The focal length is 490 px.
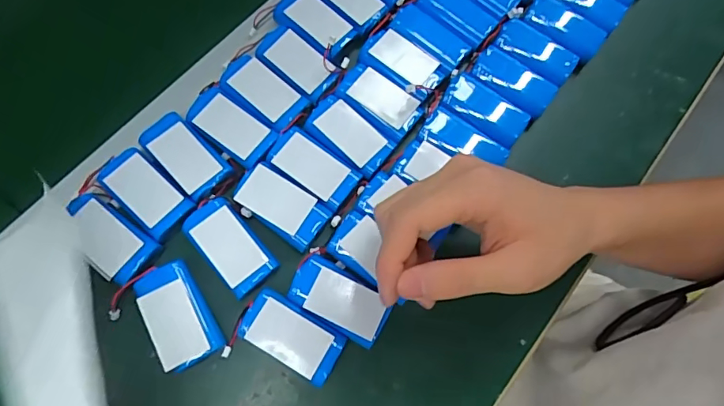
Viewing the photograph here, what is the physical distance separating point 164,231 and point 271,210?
0.246ft

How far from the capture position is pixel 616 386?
0.313 m

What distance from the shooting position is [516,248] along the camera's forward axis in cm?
25.9

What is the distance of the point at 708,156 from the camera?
1.454m

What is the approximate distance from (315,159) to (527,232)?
0.160 meters

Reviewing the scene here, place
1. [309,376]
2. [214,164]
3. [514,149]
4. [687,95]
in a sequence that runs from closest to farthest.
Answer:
[309,376]
[214,164]
[514,149]
[687,95]

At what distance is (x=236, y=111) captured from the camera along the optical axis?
1.179 feet

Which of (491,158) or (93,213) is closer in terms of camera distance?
(93,213)

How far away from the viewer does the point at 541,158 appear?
0.389 metres

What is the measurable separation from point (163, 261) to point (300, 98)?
0.509 feet

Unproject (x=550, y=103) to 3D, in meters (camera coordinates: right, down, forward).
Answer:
(0.150, -0.080, 0.391)

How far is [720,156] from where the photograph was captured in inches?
57.50

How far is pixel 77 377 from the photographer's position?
299 millimetres

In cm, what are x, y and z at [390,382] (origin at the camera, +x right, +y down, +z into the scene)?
(1.8, 12.0, 32.9)

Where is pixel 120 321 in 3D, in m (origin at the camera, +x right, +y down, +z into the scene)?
(-0.162, 0.079, 0.322)

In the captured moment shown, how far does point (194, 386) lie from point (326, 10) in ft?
0.976

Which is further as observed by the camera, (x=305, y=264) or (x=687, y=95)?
(x=687, y=95)

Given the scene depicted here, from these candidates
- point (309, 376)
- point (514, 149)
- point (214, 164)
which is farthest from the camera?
point (514, 149)

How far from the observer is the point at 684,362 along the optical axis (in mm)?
283

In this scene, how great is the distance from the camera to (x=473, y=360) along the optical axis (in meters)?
0.340

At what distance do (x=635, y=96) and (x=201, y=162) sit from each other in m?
0.356

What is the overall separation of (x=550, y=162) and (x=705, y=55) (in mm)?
198
